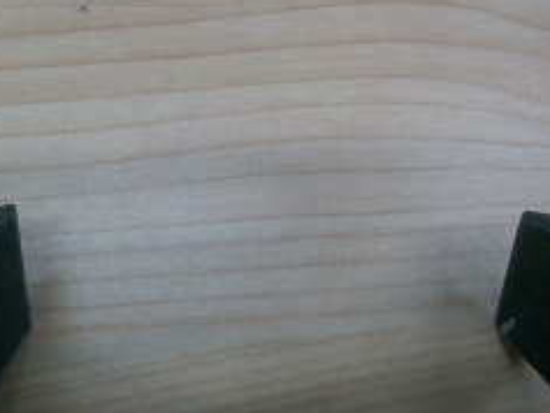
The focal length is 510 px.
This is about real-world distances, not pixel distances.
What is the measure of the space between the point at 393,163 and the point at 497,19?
0.06 m

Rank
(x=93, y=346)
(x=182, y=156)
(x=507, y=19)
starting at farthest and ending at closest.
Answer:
(x=507, y=19), (x=182, y=156), (x=93, y=346)

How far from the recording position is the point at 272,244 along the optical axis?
0.11 metres

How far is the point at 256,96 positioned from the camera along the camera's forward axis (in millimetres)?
122

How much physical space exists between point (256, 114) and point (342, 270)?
0.04 meters

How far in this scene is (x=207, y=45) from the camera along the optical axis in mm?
127

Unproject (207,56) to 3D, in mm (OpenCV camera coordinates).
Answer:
(-17, -38, 126)

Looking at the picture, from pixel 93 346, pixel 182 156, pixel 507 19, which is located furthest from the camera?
pixel 507 19

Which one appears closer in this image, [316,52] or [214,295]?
[214,295]

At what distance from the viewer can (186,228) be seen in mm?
105

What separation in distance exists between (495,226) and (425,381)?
38 millimetres

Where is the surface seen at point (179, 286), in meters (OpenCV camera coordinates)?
(-0.019, 0.016, 0.100)

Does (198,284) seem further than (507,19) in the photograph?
No

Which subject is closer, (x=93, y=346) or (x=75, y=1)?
(x=93, y=346)

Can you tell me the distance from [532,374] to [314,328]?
0.130 ft

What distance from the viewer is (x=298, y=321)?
9.9 centimetres

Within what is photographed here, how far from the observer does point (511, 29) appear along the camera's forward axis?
0.14 metres

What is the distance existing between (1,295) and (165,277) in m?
0.03

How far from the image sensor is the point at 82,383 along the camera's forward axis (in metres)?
0.09

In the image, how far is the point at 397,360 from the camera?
0.10 metres

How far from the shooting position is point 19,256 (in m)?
0.08

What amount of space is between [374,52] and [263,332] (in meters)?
0.08

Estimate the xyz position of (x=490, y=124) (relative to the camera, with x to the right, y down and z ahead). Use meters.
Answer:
(0.050, -0.019, 0.124)
